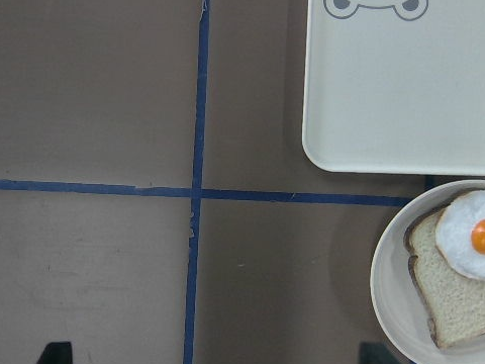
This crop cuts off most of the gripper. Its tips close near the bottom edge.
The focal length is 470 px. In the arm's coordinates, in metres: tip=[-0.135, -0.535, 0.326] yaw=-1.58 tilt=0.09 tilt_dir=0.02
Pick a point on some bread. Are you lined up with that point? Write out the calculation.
Bread: at (459, 302)
Going straight down, the gripper lands at: (191, 233)
Gap right in the image ≈ 0.270 m
Gap up in the image ≈ -0.074 m
Image right, in the arm's axes = (cos(yaw), sin(yaw)) = (cos(-1.58), sin(-1.58)) = (-0.009, -1.000)
Image up, in the arm's axes = (-sin(yaw), cos(yaw)) = (1.000, -0.009)
Move = gap right · image right + gap up · image up = 0.270 · (-0.009, -1.000) + (-0.074) · (1.000, -0.009) = (-0.076, -0.269) m
Target = tip + move = (-0.135, -0.535) + (-0.076, -0.269) = (-0.211, -0.804) m
Distance to move = √((-0.076)² + (-0.269)²) = 0.280 m
Lined up (within 0.02 m)? 0.280 ≥ 0.02, so no
